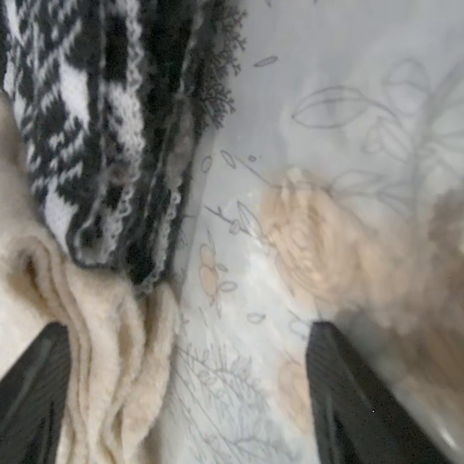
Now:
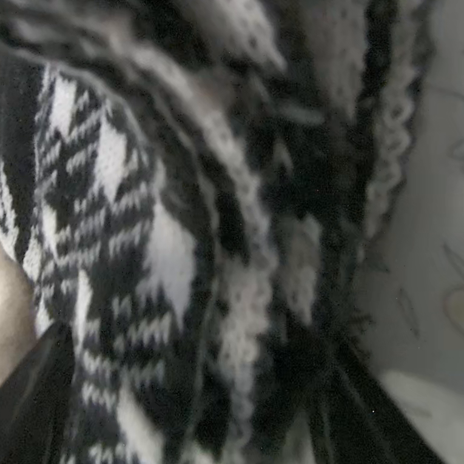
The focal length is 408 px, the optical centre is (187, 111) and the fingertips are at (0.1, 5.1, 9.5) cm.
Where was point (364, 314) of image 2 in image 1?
[241, 12]
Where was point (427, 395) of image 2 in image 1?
[276, 45]
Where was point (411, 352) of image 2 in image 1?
[267, 20]
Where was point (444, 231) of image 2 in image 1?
out of view
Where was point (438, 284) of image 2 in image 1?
out of view
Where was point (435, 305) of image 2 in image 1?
out of view
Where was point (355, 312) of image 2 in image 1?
[235, 16]
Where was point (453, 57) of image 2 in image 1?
out of view
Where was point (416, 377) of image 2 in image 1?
[270, 37]
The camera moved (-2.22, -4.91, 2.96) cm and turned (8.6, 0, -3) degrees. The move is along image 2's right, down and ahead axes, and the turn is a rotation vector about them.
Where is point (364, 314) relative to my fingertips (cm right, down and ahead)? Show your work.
Same point in image 1: (241, 12)
Lens distortion: small, but non-square pixels can throw off triangulation
Depth ≈ 8.9 cm
Right of the camera ≈ 3.8 cm
Down from the camera ≈ 4.1 cm
Offset = (right, down, depth) − fingertips = (3.8, 4.1, 8.9) − (0.1, 5.1, 9.5) = (3.7, -1.0, -0.6) cm
Would the fingertips close on that exact spot? maybe
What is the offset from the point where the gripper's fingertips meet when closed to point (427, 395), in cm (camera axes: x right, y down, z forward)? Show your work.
Same point in image 1: (276, 45)
Lens distortion: small, but non-square pixels can throw off triangulation
Depth ≈ 7.7 cm
Right of the camera ≈ 4.5 cm
Down from the camera ≈ 5.0 cm
Offset = (right, down, depth) − fingertips = (4.5, 5.0, 7.7) − (0.1, 5.1, 9.5) = (4.4, -0.1, -1.8) cm
Would the fingertips close on that exact spot? maybe
